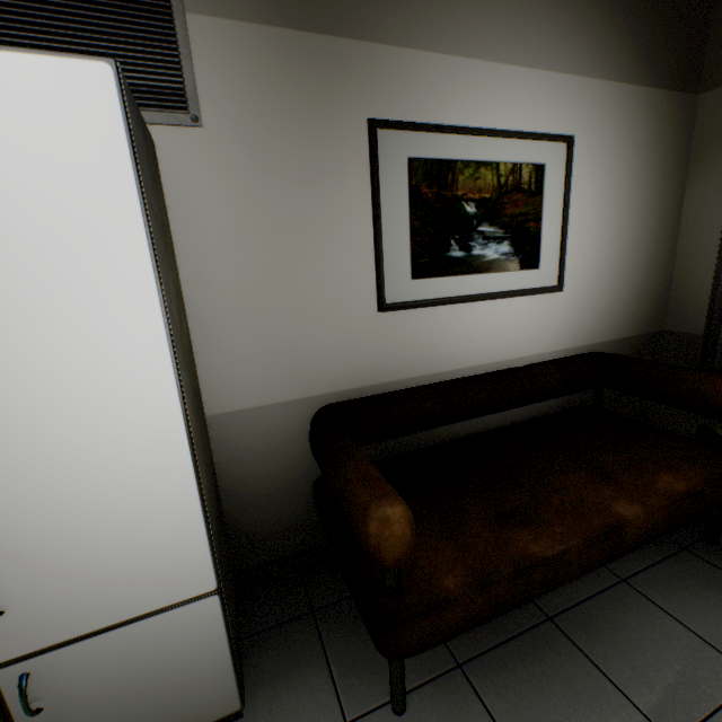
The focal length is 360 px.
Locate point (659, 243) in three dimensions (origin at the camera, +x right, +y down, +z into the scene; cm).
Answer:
(215, -85, 260)

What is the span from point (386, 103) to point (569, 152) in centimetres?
117

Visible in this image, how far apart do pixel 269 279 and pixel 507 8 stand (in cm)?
182

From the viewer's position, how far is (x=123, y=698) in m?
1.14

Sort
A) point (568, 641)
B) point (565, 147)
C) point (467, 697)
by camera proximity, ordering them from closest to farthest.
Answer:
point (467, 697) → point (568, 641) → point (565, 147)

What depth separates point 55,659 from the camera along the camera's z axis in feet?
3.41

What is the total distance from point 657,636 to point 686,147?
2.99 meters

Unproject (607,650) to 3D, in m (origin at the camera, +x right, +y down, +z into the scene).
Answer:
(1.04, 1.22, 1.53)

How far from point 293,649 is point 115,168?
6.31 feet

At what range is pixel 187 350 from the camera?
1318mm

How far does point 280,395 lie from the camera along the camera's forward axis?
1810 mm

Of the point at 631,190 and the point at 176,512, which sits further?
the point at 631,190

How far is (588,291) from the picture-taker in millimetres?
2441

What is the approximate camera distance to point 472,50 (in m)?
1.80

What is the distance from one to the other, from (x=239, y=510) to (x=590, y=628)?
5.66 feet

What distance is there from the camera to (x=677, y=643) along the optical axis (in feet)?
5.03

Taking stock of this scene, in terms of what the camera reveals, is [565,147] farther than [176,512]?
Yes

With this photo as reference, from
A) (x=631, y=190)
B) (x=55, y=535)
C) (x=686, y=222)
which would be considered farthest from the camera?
(x=686, y=222)

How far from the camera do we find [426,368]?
210 centimetres

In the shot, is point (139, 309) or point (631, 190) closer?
point (139, 309)

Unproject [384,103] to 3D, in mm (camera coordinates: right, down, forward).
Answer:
(109, -1211, 1696)

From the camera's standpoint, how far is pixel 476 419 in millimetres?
2316

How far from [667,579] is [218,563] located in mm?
2171
